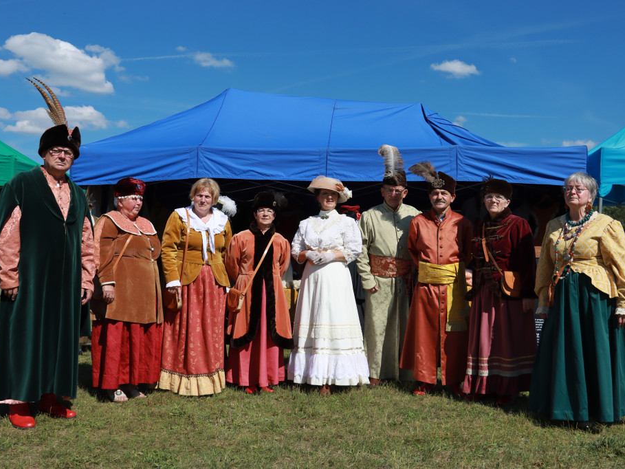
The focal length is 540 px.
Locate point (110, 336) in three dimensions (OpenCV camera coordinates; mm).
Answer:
(-1437, 726, 3812)

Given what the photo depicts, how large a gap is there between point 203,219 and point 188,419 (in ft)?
4.82

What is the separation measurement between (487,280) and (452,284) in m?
0.30

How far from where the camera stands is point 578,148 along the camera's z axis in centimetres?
514

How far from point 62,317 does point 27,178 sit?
2.89 feet

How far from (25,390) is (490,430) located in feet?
9.31

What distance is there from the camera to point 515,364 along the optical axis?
384 cm

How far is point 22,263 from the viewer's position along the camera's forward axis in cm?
321

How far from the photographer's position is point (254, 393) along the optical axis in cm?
412

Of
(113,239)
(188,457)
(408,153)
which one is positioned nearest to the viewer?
(188,457)

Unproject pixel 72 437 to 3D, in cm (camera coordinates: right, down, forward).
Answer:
(-143, 120, 319)

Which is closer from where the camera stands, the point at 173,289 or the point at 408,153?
the point at 173,289

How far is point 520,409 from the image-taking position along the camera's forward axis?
3.76 m

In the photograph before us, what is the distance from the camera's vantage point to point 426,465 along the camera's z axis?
285cm

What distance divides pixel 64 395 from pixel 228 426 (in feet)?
3.43

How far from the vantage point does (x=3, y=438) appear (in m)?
3.11

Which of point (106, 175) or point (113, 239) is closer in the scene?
point (113, 239)

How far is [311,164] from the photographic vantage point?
5352 mm

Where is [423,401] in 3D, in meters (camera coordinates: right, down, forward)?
(0.81, 1.22, 3.95)

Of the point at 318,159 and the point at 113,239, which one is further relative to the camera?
the point at 318,159

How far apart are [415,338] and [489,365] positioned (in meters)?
0.57

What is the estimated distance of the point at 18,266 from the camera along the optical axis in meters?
3.21

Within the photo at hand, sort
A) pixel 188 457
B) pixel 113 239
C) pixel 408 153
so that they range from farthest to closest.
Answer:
pixel 408 153 → pixel 113 239 → pixel 188 457
